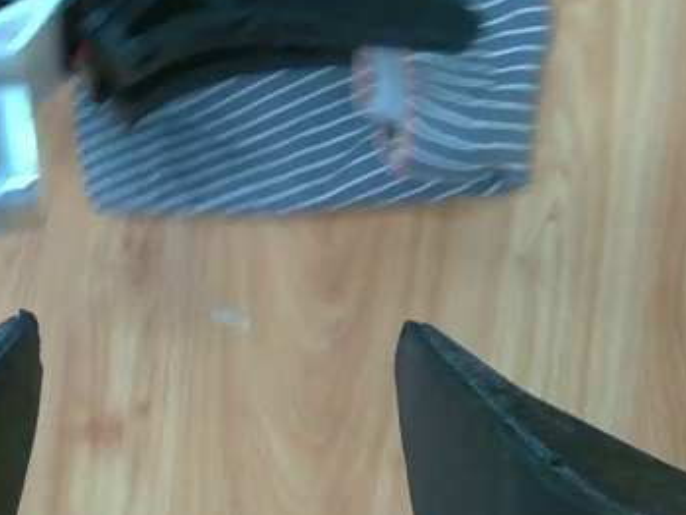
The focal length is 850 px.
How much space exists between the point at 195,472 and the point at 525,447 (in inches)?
11.51

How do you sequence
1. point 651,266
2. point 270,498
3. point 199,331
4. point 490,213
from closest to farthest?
point 651,266 < point 490,213 < point 270,498 < point 199,331

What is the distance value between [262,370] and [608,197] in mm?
149

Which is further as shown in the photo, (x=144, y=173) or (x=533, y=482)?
(x=144, y=173)

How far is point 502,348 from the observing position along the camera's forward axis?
297mm

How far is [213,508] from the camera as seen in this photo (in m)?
0.358

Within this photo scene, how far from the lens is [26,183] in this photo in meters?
0.235

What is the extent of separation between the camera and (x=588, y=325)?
28.3cm

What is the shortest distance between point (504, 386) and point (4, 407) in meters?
0.069

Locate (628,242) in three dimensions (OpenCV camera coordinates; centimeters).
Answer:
(8.7, -0.5, 27.8)

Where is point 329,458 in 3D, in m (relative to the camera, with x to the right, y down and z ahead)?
(-0.006, 0.077, 0.331)

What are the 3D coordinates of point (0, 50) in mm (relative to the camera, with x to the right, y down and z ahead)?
(-97, -59, 229)

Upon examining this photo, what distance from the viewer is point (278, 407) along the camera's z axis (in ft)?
1.127

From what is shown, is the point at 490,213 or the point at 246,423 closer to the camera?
the point at 490,213

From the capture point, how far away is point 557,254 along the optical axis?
0.947ft

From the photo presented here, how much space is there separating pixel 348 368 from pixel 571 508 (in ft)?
0.819

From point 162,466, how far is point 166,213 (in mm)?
114

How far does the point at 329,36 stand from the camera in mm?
268

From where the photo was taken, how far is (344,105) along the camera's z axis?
0.322 m

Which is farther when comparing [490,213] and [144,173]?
[144,173]

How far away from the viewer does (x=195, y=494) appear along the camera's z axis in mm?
364

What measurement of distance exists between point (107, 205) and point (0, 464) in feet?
0.967

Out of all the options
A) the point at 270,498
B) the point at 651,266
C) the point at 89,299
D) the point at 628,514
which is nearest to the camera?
the point at 628,514
